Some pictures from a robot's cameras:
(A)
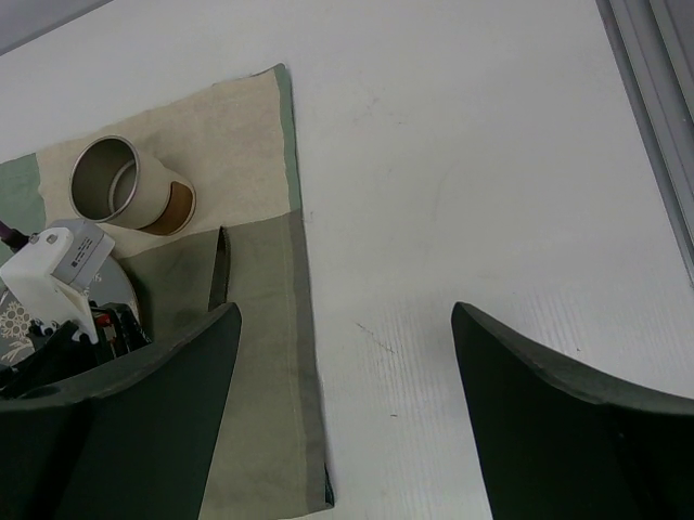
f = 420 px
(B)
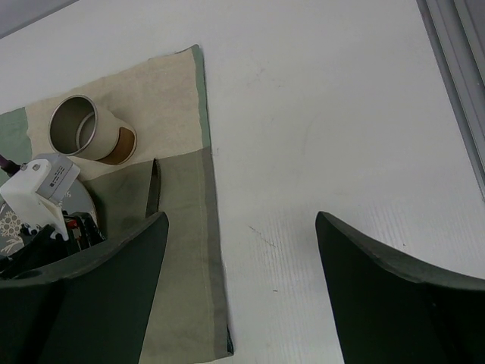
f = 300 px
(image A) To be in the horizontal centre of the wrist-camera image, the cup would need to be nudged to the right.
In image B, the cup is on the left.
